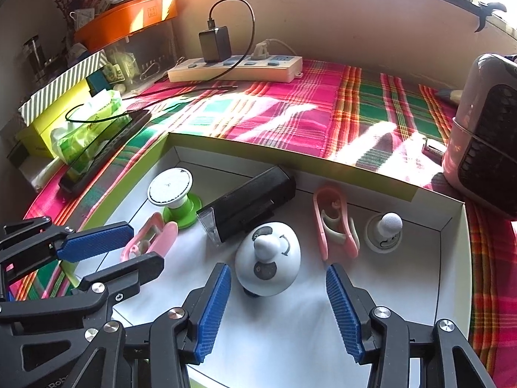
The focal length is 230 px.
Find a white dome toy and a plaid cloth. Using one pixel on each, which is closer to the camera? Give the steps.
White dome toy: pixel (268, 256), depth ≈ 11.7 cm
Plaid cloth: pixel (343, 114), depth ≈ 23.8 cm
Compare the depths: 11.7 < 23.8
Closer to the camera: white dome toy
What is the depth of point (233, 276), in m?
0.13
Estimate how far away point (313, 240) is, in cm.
14.5
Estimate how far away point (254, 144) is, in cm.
15.4
